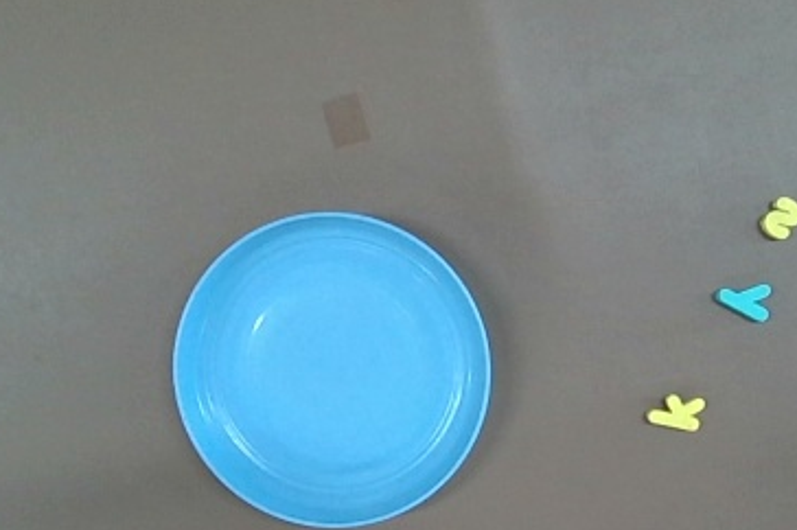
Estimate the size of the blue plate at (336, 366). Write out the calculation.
Actual size ~ 19.8 cm
Opposite edges: (174, 371), (491, 371)
Size in pixels = 491 - 174 = 317 px
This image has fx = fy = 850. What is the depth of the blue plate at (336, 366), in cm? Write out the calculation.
Depth = focal length * actual size / size in pixels = 850 * 19.8 / 317 = 53.1 cm
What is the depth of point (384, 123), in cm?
53.3
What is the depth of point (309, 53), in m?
0.53
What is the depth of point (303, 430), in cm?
55.3
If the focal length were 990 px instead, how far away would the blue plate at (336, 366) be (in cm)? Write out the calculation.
Depth = focal length * actual size / size in pixels = 990 * 19.8 / 317 = 61.8 cm
